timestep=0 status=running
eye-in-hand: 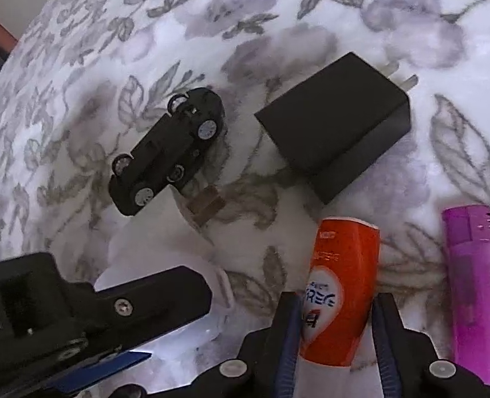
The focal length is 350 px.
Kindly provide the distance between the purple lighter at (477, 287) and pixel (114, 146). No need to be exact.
about 22 cm

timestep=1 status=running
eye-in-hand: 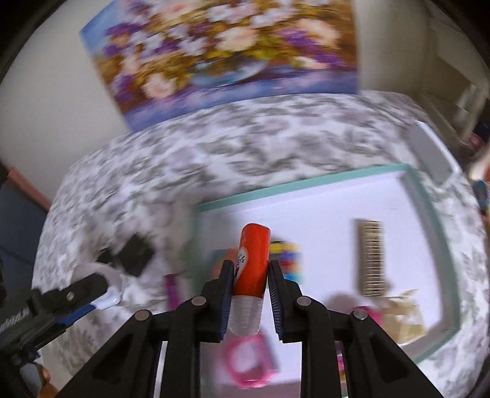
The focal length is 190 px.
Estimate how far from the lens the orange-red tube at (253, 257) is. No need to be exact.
about 11 cm

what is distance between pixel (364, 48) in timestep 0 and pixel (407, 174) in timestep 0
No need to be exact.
about 7 cm

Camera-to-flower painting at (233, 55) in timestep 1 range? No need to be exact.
about 27 cm

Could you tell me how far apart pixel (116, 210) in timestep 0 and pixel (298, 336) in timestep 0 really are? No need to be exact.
about 14 cm

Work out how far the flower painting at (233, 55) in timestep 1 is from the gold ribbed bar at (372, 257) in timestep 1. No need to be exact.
about 40 cm

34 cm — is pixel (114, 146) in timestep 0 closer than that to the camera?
yes

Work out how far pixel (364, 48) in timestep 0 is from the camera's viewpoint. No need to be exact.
about 16 cm

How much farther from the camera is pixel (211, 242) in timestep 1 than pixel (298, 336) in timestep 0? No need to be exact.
12 cm

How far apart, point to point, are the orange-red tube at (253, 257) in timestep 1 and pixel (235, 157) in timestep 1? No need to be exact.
about 20 cm

